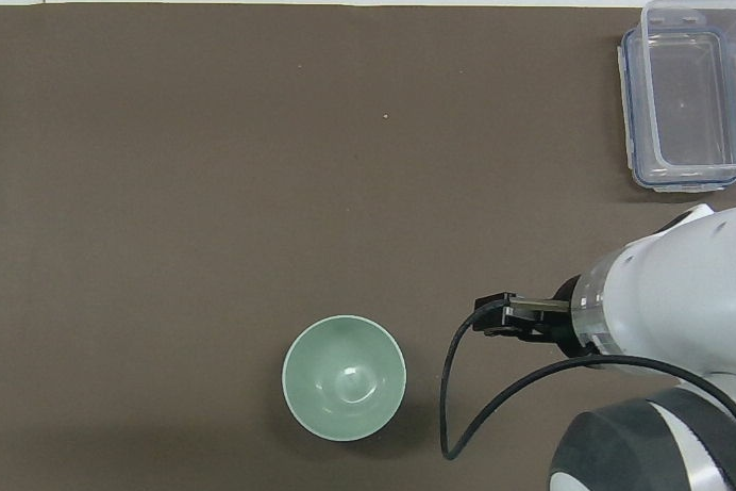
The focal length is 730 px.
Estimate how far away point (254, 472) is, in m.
0.841
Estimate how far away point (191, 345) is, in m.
0.853
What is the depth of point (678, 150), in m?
0.873
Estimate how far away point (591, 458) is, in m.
0.368
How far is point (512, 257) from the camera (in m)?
0.870
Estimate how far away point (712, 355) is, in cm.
37.9
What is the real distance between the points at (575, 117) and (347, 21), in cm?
30.2
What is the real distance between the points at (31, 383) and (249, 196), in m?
0.335
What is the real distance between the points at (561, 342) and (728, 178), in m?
0.478
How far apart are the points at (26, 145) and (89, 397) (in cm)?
31.5
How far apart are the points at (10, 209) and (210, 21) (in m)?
0.332
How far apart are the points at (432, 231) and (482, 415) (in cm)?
22.4
